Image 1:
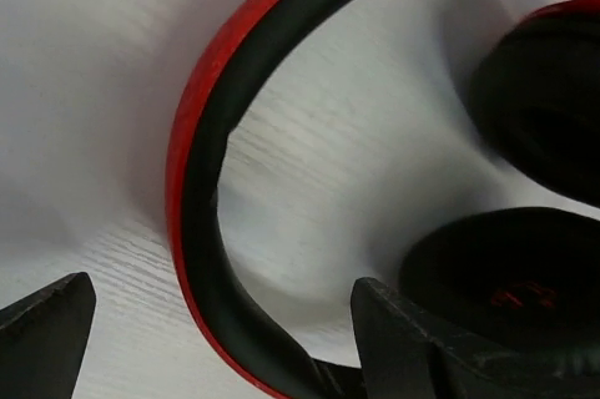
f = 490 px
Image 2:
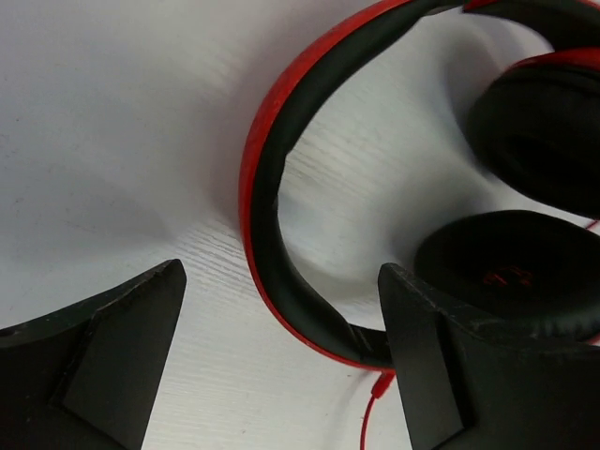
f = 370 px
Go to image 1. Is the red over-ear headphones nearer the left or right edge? right
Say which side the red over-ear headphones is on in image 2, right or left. right
